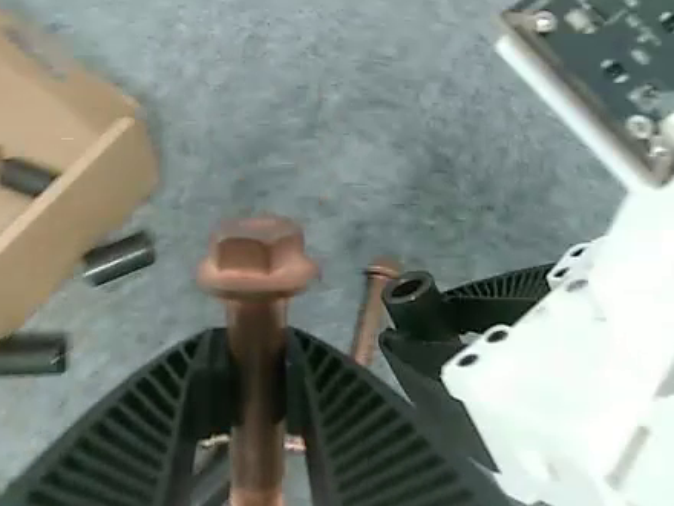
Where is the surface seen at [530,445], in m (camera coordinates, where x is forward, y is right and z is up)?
(0.179, 0.048, -0.048)

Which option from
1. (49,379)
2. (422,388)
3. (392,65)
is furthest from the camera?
(392,65)

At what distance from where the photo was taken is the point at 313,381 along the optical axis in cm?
11.5

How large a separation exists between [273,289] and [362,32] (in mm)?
349

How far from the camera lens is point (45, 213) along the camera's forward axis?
0.310 meters

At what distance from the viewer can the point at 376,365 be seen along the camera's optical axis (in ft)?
1.170

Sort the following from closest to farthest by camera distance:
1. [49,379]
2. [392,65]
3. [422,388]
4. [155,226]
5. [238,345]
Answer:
[238,345] < [422,388] < [49,379] < [155,226] < [392,65]

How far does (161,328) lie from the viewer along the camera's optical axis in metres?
0.358

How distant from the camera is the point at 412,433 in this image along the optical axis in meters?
0.101

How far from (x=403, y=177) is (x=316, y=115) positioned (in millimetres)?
64

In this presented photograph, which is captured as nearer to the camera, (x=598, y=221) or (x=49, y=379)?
(x=49, y=379)

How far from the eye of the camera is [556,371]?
0.176 m

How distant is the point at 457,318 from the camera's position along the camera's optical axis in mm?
247

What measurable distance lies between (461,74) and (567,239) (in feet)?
0.382

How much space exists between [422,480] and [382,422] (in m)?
0.013

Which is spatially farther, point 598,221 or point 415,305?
point 598,221

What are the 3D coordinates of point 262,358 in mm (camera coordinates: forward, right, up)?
(117, -13, -18)

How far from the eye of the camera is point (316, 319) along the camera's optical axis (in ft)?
1.191

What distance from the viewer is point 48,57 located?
1.155 ft

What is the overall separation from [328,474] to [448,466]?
0.053 ft

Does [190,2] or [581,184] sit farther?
[190,2]

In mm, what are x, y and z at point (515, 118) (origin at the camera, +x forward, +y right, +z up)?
(408, 104, 78)
